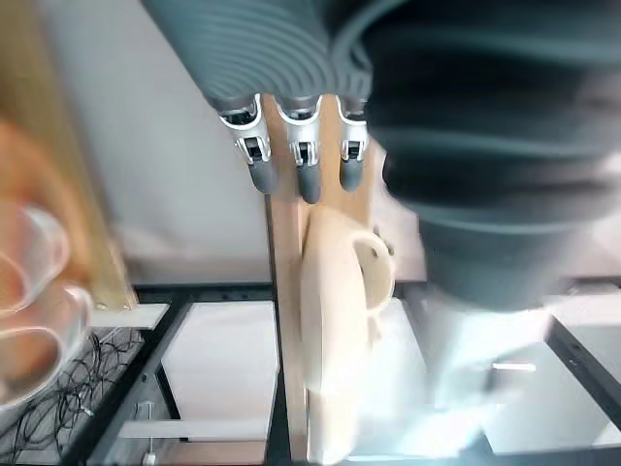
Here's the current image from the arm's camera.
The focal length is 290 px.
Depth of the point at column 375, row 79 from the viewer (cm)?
6.1 cm
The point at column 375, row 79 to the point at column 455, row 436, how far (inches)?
7.3 in
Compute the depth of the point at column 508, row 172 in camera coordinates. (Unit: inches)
2.0 in
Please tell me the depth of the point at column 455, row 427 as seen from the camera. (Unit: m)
0.160 m
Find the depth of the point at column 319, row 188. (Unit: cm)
14.0 cm
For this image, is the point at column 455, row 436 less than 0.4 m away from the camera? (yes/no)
yes
